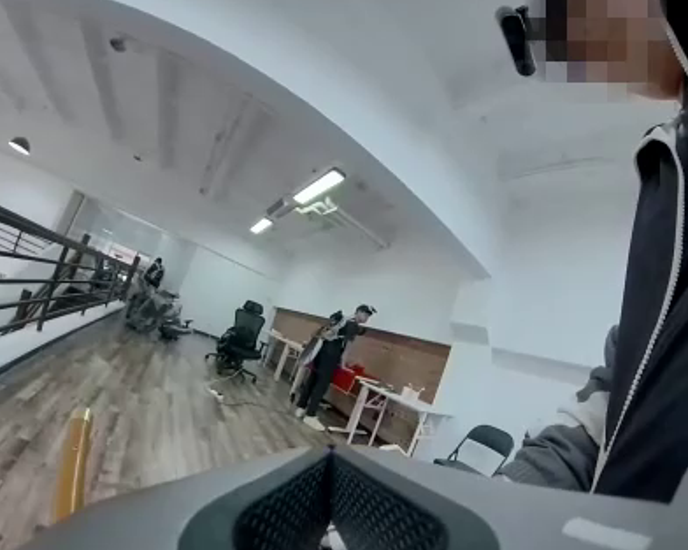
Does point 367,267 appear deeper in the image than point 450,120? yep
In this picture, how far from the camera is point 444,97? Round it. About 7 feet.
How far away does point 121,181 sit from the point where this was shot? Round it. 16 feet, roughly.
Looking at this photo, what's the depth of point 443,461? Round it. Its depth is about 6 feet.
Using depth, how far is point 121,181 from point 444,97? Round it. It's about 22 feet.
